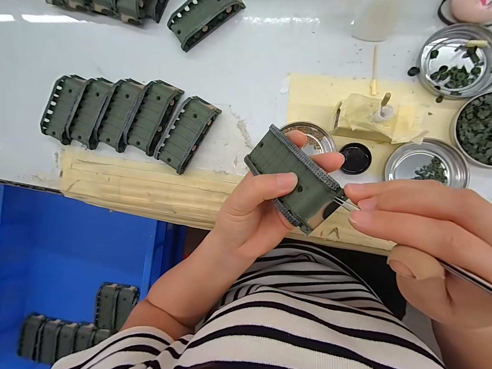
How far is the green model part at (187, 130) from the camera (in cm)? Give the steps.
Endpoints: (205, 101), (166, 163)
True size: about 9.6 cm
Apparent size = sqrt((205 - 166)^2 + (163 - 101)^2) = 73 px
Focal length: about 220 px
Depth = focal length * true size / apparent size = 220 * 9.6 / 73 = 28.9 cm
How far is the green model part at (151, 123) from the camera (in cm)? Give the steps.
Endpoints: (168, 83), (136, 147)
True size: about 9.5 cm
Apparent size = sqrt((168 - 136)^2 + (147 - 83)^2) = 72 px
Depth = focal length * true size / apparent size = 220 * 9.5 / 72 = 29.0 cm
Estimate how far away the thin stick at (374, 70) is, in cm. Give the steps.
Endpoints: (374, 46), (374, 95)
True size: about 5.8 cm
Apparent size = 95 - 46 = 49 px
Depth = focal length * true size / apparent size = 220 * 5.8 / 49 = 26.0 cm
